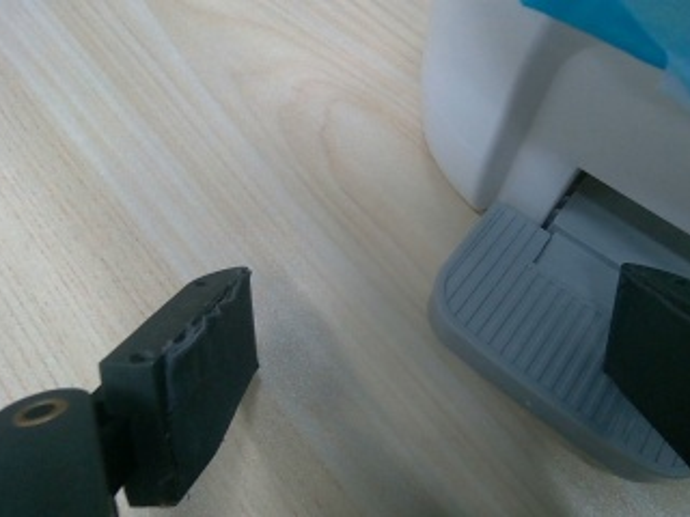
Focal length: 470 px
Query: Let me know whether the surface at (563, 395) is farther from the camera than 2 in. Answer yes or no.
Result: Yes.
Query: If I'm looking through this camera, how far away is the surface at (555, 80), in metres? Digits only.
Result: 0.090
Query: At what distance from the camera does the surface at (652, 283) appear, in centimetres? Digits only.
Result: 7.5
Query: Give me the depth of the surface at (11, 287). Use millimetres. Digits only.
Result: 117
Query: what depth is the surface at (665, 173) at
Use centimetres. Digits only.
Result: 8.6
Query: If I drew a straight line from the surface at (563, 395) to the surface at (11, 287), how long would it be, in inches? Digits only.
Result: 5.1
